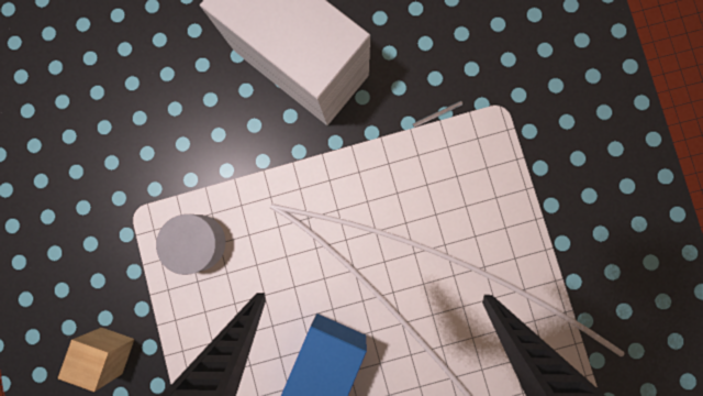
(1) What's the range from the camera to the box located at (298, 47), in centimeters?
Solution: The camera is separated from the box located at (298, 47) by 25.7 cm.
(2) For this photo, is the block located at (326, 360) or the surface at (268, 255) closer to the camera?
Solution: For the block located at (326, 360) versus the surface at (268, 255), closer to the camera is the block located at (326, 360).
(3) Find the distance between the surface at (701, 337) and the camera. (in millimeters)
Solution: From the viewpoint of this photo, the surface at (701, 337) is 305 mm away.
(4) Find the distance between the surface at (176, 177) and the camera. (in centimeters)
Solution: From where the picture was taken, the surface at (176, 177) is about 32.9 cm away.
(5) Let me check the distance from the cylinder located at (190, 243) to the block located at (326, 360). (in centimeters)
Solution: Taking depth into account, the cylinder located at (190, 243) and the block located at (326, 360) are 15.2 cm apart.
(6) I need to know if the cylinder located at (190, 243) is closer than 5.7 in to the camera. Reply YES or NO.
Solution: NO
